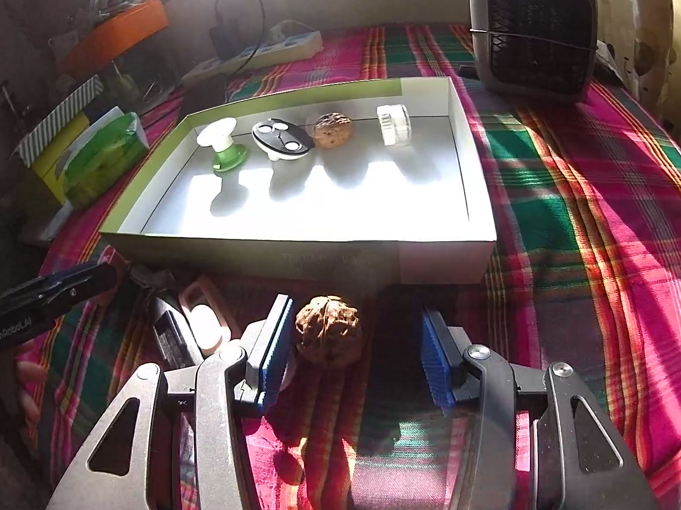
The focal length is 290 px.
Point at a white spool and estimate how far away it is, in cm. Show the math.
Pixel: (394, 124)
Endpoints: (380, 128), (410, 121)
Span in the image = sqrt((410 - 380)^2 + (128 - 121)^2) = 31 px
True span: about 2.0 cm
Depth = focal length * true span / span in the image = 290 * 2.0 / 31 = 18.7 cm
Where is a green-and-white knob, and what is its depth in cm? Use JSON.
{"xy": [223, 145], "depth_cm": 20.9}
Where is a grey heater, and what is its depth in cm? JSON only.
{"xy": [534, 23], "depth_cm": 16.1}
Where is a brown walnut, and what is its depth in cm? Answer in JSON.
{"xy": [329, 335], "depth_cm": 10.1}
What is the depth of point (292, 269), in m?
0.134
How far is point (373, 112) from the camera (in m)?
0.221
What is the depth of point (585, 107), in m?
0.206
